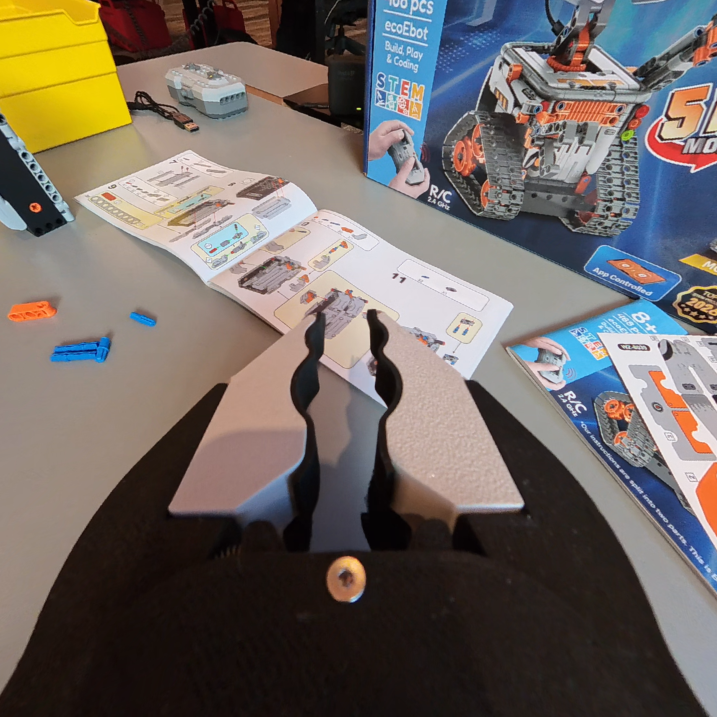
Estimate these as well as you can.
camera to the point at (701, 620) distance pls
[inches] 5.8 in
what is distance of the worktop near (93, 420) to the camera
[inches] 7.0 in
Distance of the point at (424, 420) from the lens in inches? 3.3 in
Let me know the depth of the point at (300, 37). [inches] 82.4 in
is the point at (190, 236) further away than 20 in from cam
(yes/no) no
how far away is the point at (432, 429) from the camera in this shot
[inches] 3.2 in
What's the range from the camera to the point at (294, 220) in inches? 11.2 in
